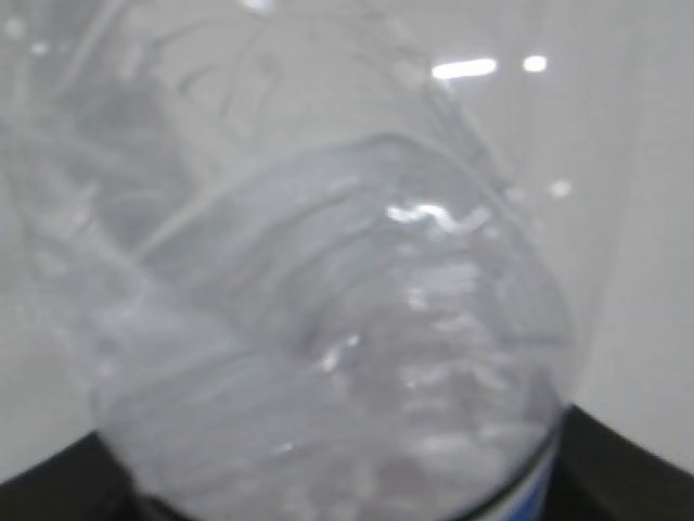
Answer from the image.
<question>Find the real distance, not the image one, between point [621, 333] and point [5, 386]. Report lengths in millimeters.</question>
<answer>330mm</answer>
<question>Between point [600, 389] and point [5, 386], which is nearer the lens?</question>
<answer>Point [5, 386]</answer>
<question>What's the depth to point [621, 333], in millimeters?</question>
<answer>332mm</answer>
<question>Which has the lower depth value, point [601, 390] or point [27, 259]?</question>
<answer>Point [27, 259]</answer>
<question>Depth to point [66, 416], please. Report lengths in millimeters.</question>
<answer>237mm</answer>
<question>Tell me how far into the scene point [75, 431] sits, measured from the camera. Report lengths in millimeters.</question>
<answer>236mm</answer>
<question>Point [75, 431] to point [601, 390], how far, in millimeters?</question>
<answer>296mm</answer>
